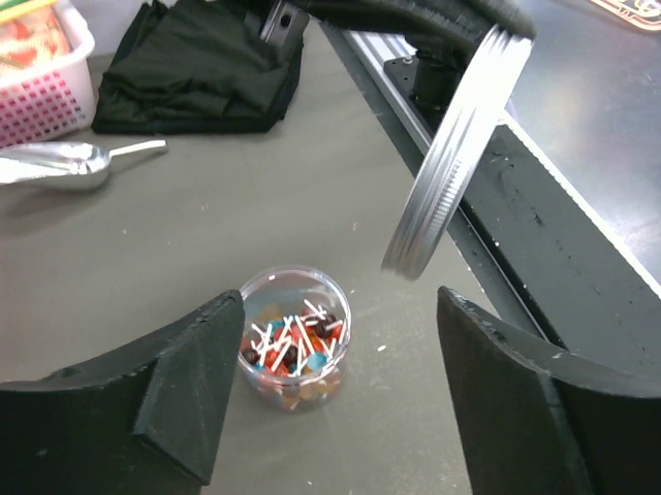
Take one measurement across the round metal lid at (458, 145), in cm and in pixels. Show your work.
Real span ≈ 7.7 cm
Opposite edges: (398, 273), (510, 35)
Apparent span = sqrt((510 - 398)^2 + (273 - 35)^2) = 263 px
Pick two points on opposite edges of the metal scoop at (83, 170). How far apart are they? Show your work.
Real span ≈ 5.3 cm
Opposite edges: (83, 142), (83, 189)
Apparent span = 189 - 142 = 47 px
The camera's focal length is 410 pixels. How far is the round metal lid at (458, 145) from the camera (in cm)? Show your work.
Distance = focal length * real span / apparent span = 410 * 7.7 / 263 = 12.0 cm
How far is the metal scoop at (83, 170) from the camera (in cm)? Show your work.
Distance = focal length * real span / apparent span = 410 * 5.3 / 47 = 46.2 cm
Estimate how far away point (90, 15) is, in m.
0.594
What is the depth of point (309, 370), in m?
0.295
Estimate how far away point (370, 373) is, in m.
0.351
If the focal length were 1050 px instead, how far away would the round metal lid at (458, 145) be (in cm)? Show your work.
Distance = focal length * real span / apparent span = 1050 * 7.7 / 263 = 30.7 cm
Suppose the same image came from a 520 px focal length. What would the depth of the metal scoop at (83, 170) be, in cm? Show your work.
Distance = focal length * real span / apparent span = 520 * 5.3 / 47 = 58.6 cm
